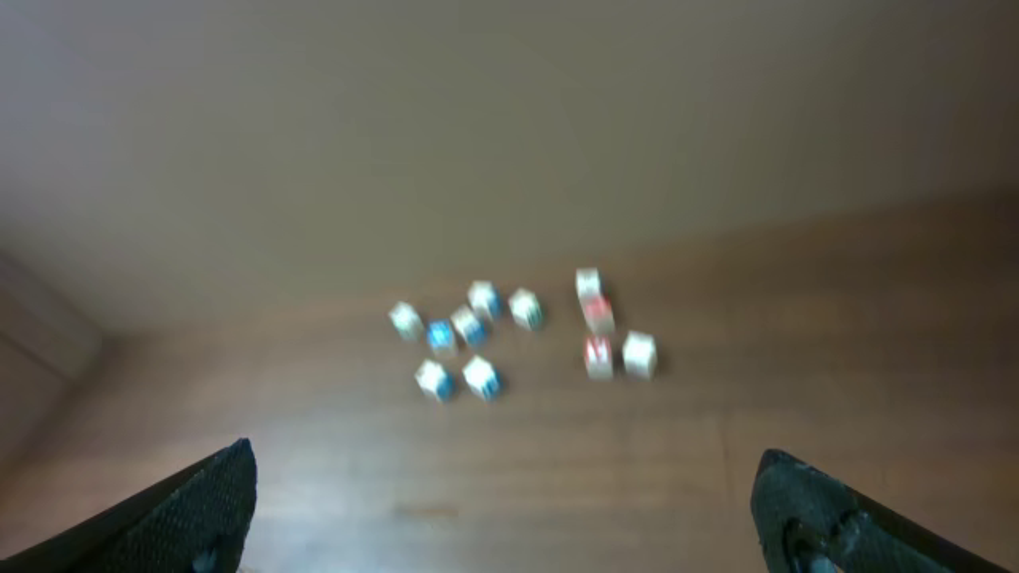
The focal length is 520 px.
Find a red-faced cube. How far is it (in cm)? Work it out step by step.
Location: (596, 344)
Edges: (598, 336), (598, 378)
Apparent size = 378 − 336 = 42 px
Physical size ≈ 5.1 cm
Distance = focal length × physical size ÷ apparent size = 520 × 5.1 ÷ 42 = 63.1 cm
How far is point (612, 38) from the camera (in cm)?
55.7
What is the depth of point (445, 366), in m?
0.72
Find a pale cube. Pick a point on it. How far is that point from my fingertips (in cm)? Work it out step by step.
Where the fingertips would meet: at (503, 474), depth ≈ 9.5 cm
Pale cube: at (526, 307), depth ≈ 71.3 cm
Ahead = object depth − fingertip depth = 71.3 − 9.5 = 61.8 cm
Right of the fingertips ≈ 3.0 cm
Down from the fingertips ≈ -0.3 cm
Total distance = √(ahead² + right² + down²) = √(61.8² + 3.0² + (-0.3)²) = 61.9 cm
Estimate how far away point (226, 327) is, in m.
0.94
